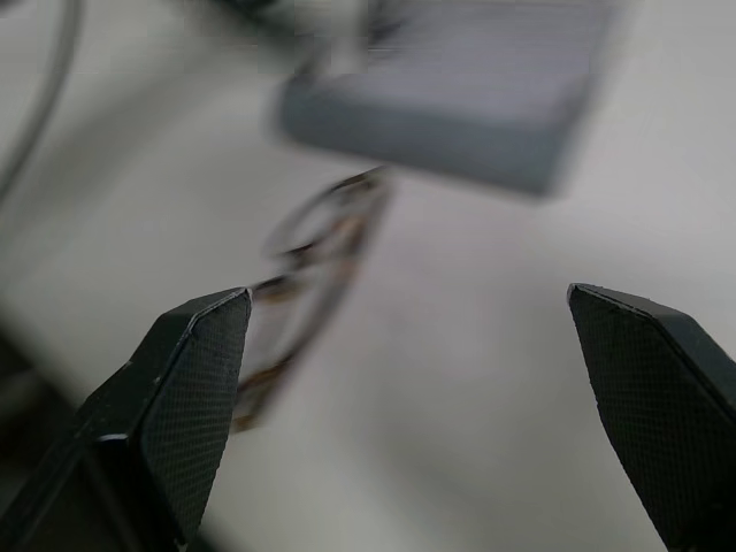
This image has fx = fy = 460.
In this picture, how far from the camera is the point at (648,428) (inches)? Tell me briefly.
From the lens, the point at (648,428) is about 2.8 in away.

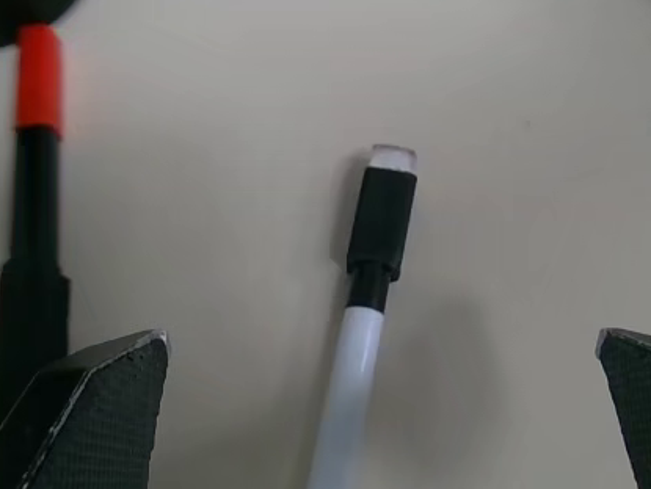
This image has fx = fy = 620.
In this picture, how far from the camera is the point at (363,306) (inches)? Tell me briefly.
From the lens, the point at (363,306) is about 5.3 in away.

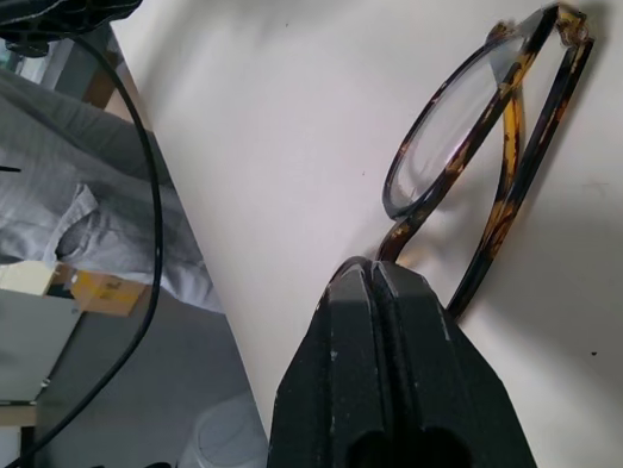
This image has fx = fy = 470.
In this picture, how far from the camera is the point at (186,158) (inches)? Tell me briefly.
From the lens, the point at (186,158) is about 11.6 in away.

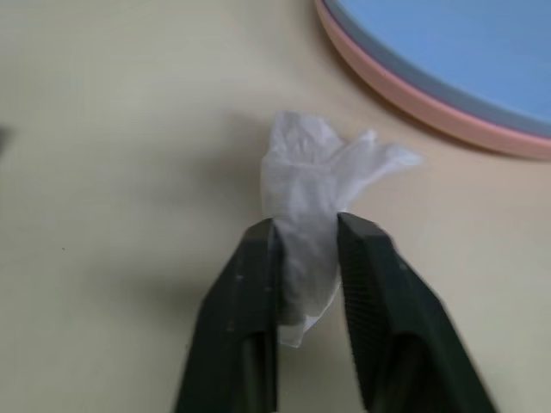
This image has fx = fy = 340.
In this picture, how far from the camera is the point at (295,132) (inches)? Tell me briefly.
From the lens, the point at (295,132) is about 4.2 in away.

